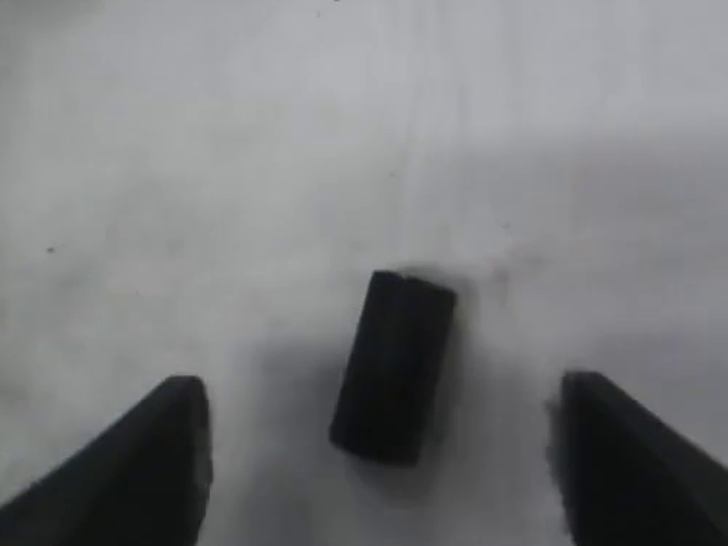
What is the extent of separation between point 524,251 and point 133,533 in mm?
95

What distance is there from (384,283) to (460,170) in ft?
0.11

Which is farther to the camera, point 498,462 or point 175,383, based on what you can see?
point 498,462

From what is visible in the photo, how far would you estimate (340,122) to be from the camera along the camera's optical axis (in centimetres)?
15.7

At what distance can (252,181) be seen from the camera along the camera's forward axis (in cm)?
15.6

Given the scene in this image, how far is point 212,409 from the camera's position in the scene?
150mm

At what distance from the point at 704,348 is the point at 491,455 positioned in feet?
0.16

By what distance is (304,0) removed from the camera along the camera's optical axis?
0.16m

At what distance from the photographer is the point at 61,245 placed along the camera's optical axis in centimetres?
15.6

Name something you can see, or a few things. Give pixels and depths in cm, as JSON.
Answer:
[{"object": "lone sleeve", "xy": [392, 362], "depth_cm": 13.6}]

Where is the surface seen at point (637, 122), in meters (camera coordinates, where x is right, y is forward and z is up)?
(0.061, 0.155, 0.033)

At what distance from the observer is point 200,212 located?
156 millimetres

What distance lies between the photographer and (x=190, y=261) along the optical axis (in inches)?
6.08

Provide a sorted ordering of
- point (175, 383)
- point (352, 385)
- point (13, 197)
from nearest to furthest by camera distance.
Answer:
1. point (175, 383)
2. point (352, 385)
3. point (13, 197)

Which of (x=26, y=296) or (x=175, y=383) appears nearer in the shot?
(x=175, y=383)

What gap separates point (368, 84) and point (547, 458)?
0.09 meters

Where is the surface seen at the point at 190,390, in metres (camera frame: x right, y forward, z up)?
(-0.026, 0.110, -0.018)

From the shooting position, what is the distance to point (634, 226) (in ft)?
0.50
